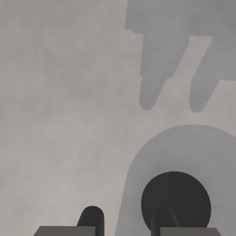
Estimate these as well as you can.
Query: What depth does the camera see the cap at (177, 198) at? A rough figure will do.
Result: 0.17 m
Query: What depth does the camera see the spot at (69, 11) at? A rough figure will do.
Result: 0.24 m
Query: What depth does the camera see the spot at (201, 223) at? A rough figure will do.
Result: 0.17 m
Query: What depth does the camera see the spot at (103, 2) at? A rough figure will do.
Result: 0.24 m
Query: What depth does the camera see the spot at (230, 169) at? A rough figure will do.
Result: 0.20 m
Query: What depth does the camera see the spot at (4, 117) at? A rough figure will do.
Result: 0.22 m
